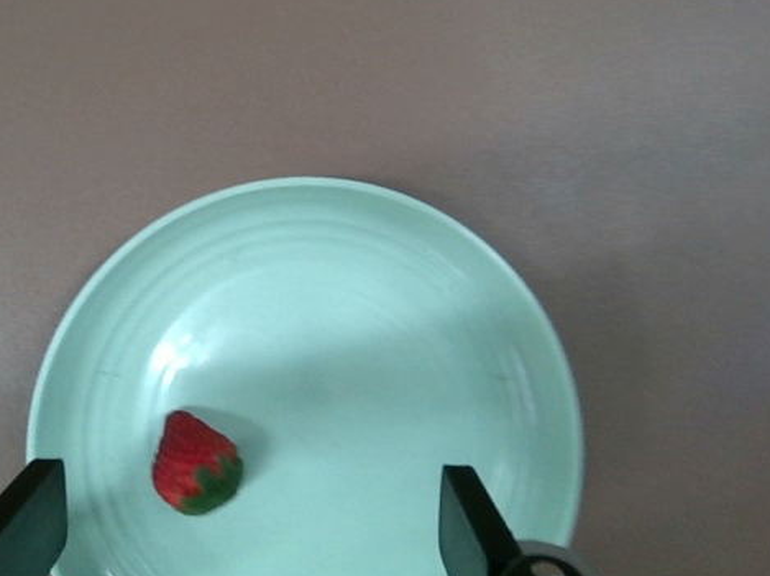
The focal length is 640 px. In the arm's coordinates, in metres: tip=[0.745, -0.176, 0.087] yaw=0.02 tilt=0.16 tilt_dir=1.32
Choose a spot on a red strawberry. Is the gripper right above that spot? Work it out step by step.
Red strawberry: pixel (196, 475)
Spot straight below the gripper: (259, 433)
Offset right in the picture: about -0.021 m
Offset up in the picture: about -0.009 m
Picture right, in the arm's axes = (cos(yaw), sin(yaw)) = (cos(0.02), sin(0.02)) = (1.000, 0.020)
Picture up, in the arm's axes = (-sin(yaw), cos(yaw)) = (-0.020, 1.000)
Move = offset right * picture right + offset up * picture up = -0.021 * (1.000, 0.020) + (-0.009) * (-0.020, 1.000) = (-0.021, -0.009) m
Goal = tip + move = (0.745, -0.176) + (-0.021, -0.009) = (0.724, -0.185) m
Length of the move = sqrt((-0.021)^2 + (-0.009)^2) = 0.023 m
Lined up (within 0.02 m)? 0.023 >= 0.02, so no
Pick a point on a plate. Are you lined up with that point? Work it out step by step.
Plate: pixel (327, 319)
Spot straight below the gripper: (259, 433)
Offset right in the picture: about 0.027 m
Offset up in the picture: about 0.043 m
Picture right, in the arm's axes = (cos(yaw), sin(yaw)) = (cos(0.02), sin(0.02)) = (1.000, 0.020)
Picture up, in the arm's axes = (-sin(yaw), cos(yaw)) = (-0.020, 1.000)
Move = offset right * picture right + offset up * picture up = 0.027 * (1.000, 0.020) + 0.043 * (-0.020, 1.000) = (0.026, 0.044) m
Goal = tip + move = (0.745, -0.176) + (0.026, 0.044) = (0.771, -0.132) m
Length of the move = sqrt(0.026^2 + 0.044^2) = 0.051 m
Lined up (within 0.02 m)? 0.051 >= 0.02, so no
